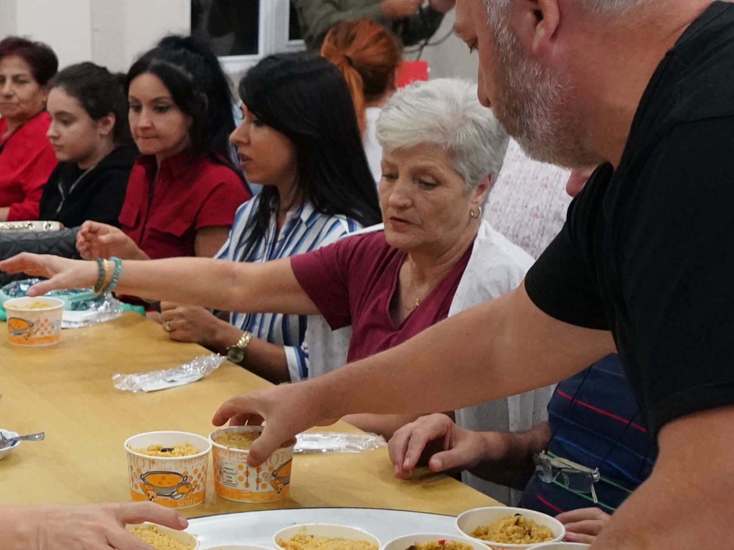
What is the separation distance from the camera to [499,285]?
2.51m

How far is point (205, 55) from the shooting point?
398 cm

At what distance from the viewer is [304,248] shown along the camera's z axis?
10.5 feet

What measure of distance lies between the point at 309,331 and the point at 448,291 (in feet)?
1.98

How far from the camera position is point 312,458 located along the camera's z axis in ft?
7.30

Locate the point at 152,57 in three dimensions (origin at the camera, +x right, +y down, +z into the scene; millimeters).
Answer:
(-626, -634, 3903)

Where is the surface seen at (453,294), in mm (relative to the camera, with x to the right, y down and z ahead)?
(164, 38, 2562)

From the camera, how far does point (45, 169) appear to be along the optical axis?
17.0ft

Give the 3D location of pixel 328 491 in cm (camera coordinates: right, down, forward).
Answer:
(-6, 34, 206)

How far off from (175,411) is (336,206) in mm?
941

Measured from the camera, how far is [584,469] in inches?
84.3

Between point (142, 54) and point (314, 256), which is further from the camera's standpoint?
point (142, 54)

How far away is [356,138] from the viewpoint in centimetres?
331

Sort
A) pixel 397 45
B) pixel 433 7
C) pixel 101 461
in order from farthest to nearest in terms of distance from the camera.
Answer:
pixel 433 7 → pixel 397 45 → pixel 101 461

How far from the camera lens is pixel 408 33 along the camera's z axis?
7.30 m

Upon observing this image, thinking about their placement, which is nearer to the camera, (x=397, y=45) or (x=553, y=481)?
(x=553, y=481)

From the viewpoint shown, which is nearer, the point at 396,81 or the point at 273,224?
the point at 273,224

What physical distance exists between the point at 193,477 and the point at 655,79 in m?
1.08

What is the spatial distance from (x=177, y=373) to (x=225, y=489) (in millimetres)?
740

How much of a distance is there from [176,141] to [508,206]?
981 millimetres

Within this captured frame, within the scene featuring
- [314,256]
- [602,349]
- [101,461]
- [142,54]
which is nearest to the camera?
[602,349]

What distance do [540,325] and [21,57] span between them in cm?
400

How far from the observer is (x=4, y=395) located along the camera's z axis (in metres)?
2.55
